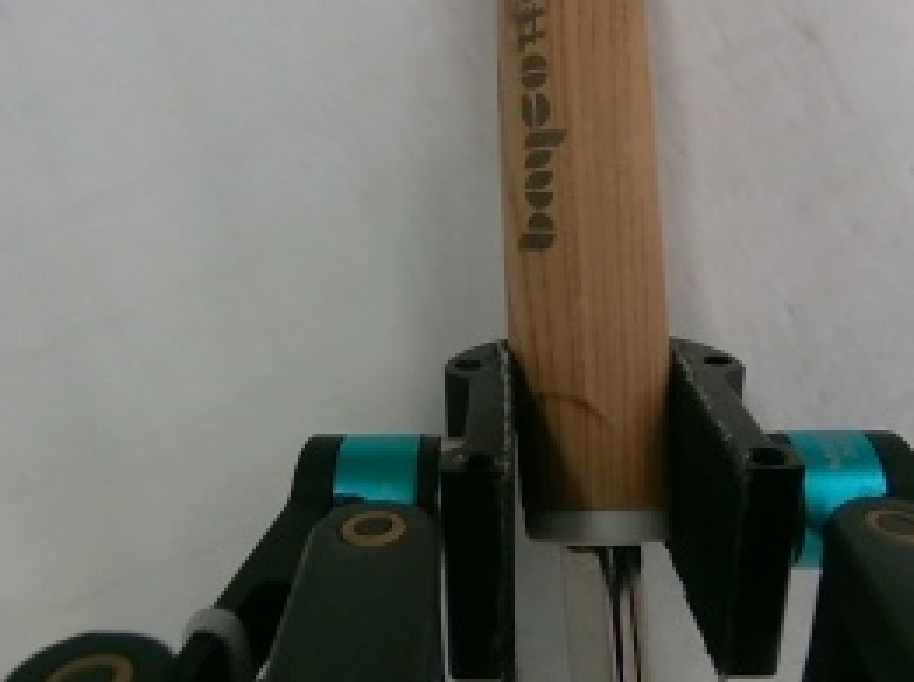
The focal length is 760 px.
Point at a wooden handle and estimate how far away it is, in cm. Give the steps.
Location: (586, 299)
Opposite edges: (504, 237), (658, 230)
Size in pixels = √((658 − 504)² + (237 − 230)²) = 154 px
Physical size ≈ 1.8 cm
Distance from the camera = focal length × physical size ÷ size in pixels = 760 × 1.8 ÷ 154 = 8.9 cm
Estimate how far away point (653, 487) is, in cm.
8.6
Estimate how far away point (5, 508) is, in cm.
12.2
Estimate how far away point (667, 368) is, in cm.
8.9
